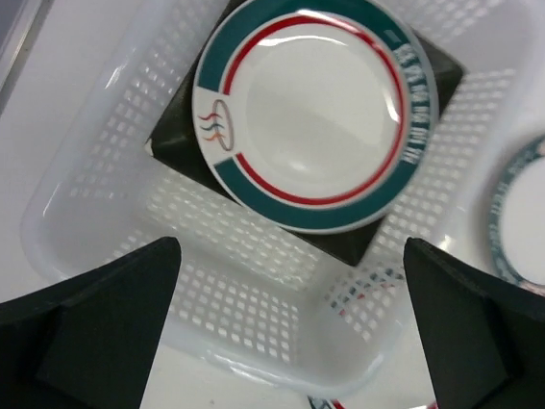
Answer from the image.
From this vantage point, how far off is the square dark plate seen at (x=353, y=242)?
12.8 inches.
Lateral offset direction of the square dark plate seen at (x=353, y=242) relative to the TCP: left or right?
Right.
